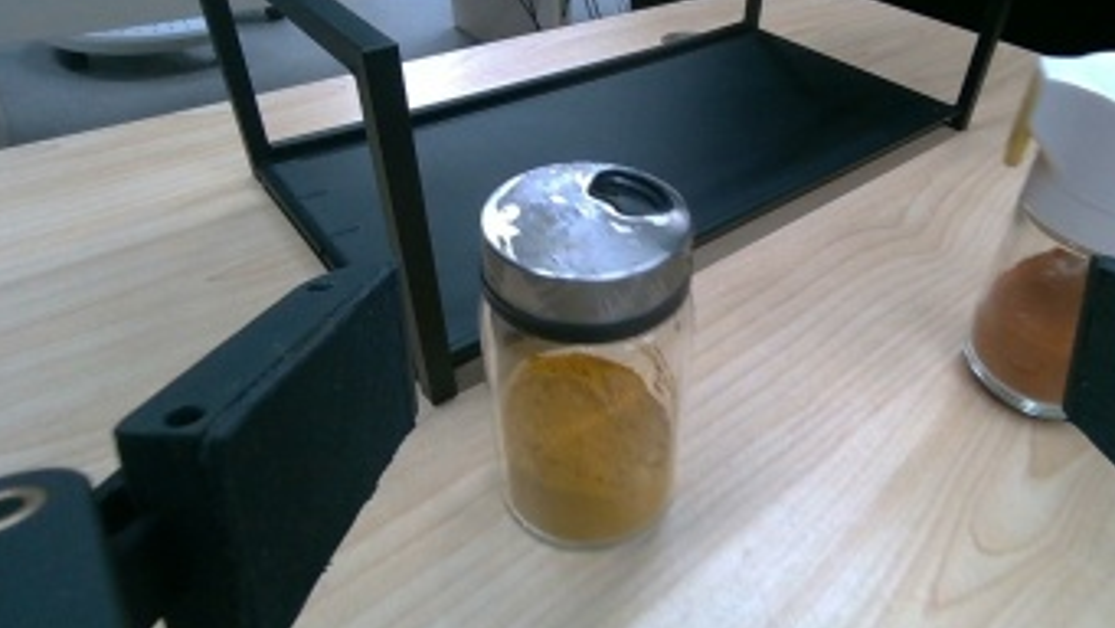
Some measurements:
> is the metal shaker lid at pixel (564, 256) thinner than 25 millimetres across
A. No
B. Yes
A.
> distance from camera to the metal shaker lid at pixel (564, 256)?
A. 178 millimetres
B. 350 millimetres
A.
